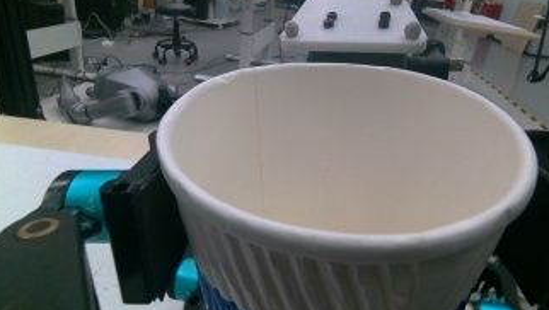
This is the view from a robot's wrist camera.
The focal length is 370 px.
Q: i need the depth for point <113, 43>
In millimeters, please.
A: Estimated at 3425 millimeters.
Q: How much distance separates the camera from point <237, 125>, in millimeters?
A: That's 100 millimeters.
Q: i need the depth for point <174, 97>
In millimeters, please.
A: It's 1996 millimeters away.
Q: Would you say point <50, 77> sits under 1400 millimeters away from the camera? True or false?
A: false
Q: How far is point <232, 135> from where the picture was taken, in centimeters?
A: Close to 9.9 centimeters.
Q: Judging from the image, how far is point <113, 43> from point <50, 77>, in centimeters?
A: About 104.6 centimeters.
